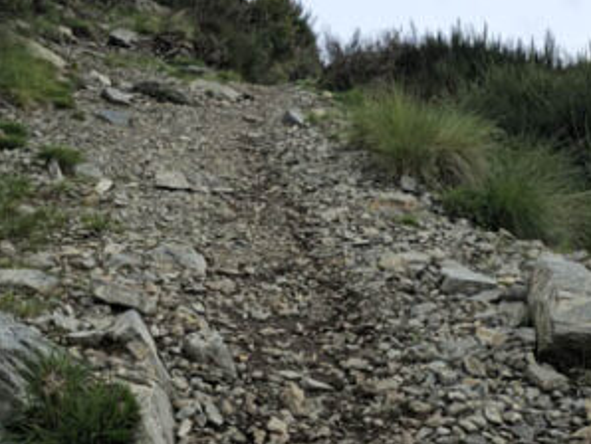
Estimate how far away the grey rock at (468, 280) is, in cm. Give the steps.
Opposite edges: (438, 272), (498, 287)
Actual span ≈ 38.8 cm
Apparent span = sqrt((498 - 438)^2 + (287 - 272)^2) = 62 px
Focal length ≈ 810 px
Depth = focal length * actual span / apparent span = 810 * 38.8 / 62 = 506.9 cm
